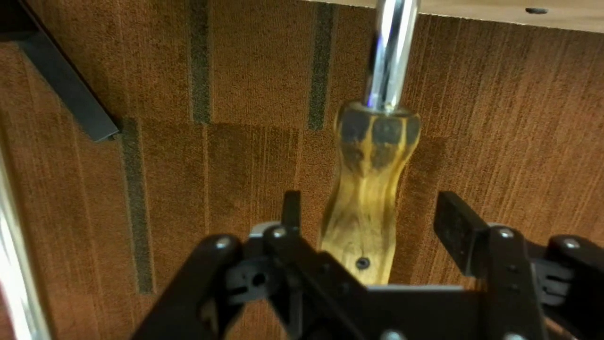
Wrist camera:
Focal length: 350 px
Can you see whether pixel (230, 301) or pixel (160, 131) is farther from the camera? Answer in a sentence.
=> Pixel (160, 131) is further.
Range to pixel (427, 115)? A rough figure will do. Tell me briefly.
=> 1025 millimeters or so.
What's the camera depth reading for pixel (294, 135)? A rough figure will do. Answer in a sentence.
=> That's 1014 millimeters.
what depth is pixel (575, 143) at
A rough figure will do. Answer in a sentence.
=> I'd estimate 1106 millimeters.
